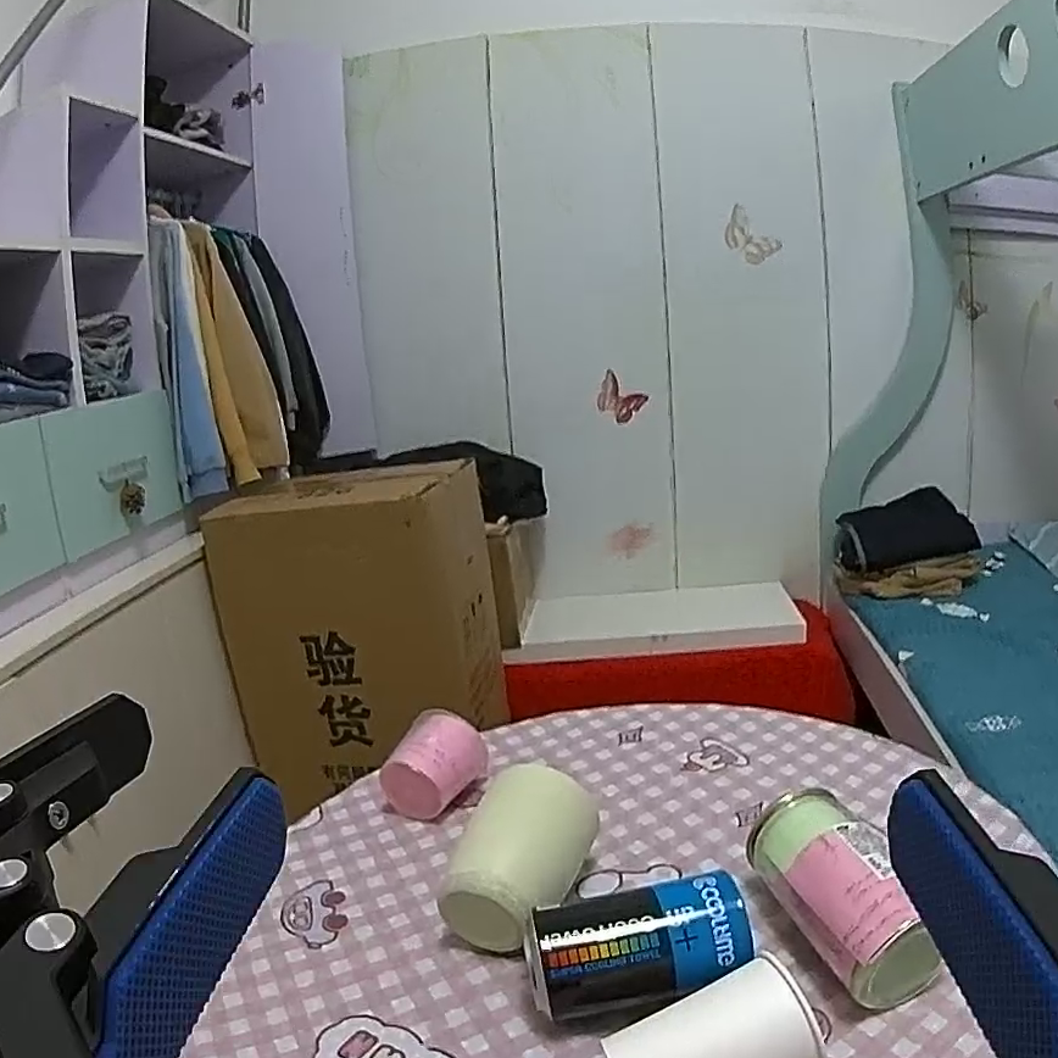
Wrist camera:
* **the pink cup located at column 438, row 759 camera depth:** 546 mm
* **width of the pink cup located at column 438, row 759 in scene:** 60 mm
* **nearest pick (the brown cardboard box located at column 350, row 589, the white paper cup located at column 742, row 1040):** the white paper cup
